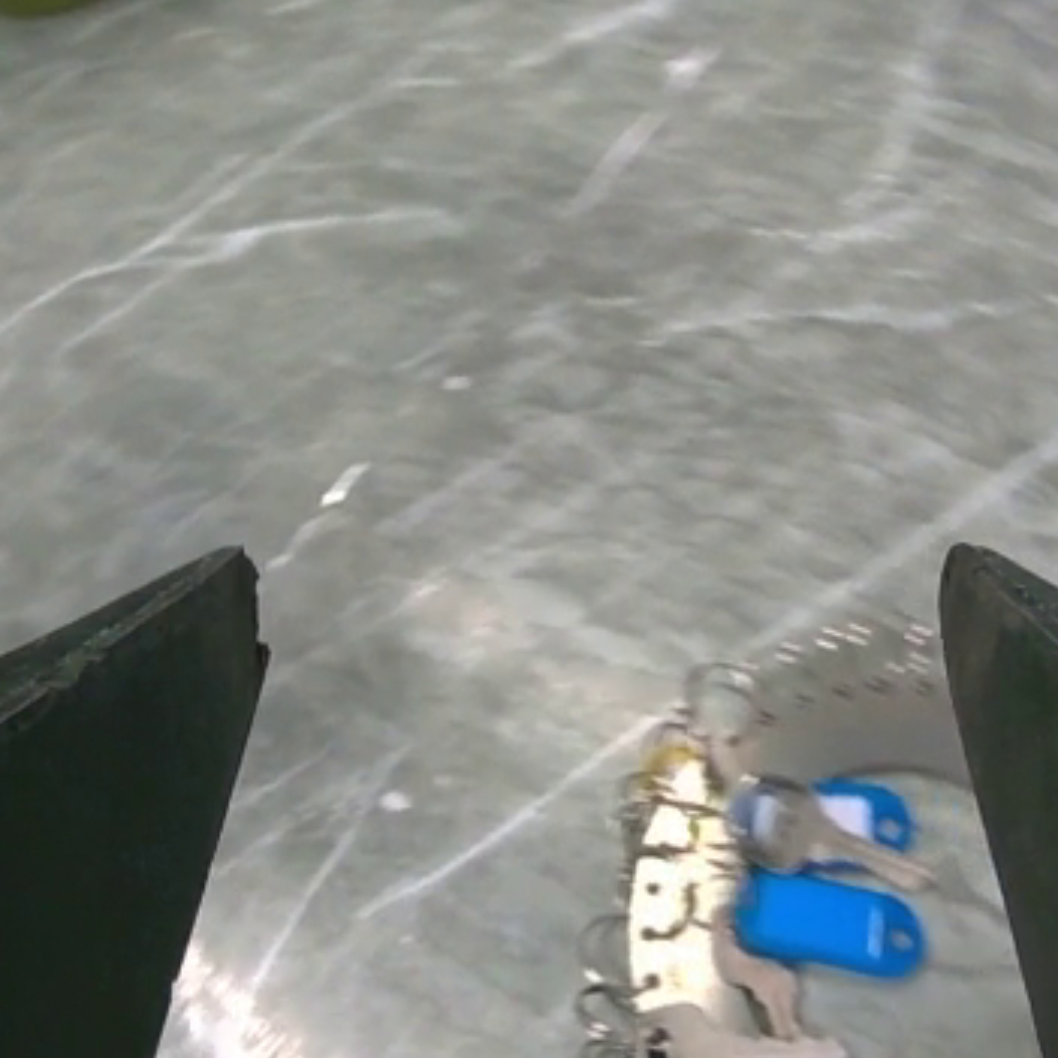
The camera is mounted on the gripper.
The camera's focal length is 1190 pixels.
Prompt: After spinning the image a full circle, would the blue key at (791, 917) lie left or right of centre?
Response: right

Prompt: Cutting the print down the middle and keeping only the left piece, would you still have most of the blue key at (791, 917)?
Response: no

